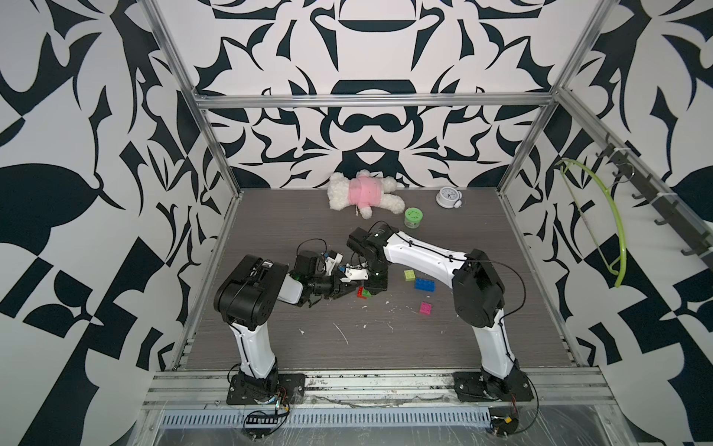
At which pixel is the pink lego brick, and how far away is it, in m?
(425, 309), 0.879 m
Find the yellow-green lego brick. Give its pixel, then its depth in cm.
(409, 276), 95.6 cm
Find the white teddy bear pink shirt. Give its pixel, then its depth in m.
(367, 192), 1.097 m
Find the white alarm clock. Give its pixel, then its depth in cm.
(448, 196), 116.1 cm
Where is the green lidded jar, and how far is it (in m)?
(413, 216), 1.082 m
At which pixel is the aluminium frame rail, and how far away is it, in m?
(382, 97), 0.948 m
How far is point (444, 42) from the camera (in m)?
0.828
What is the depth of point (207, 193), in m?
1.062
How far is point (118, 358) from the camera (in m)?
0.658
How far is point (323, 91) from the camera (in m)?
0.951
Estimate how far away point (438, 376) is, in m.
0.784
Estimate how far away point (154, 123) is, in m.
0.791
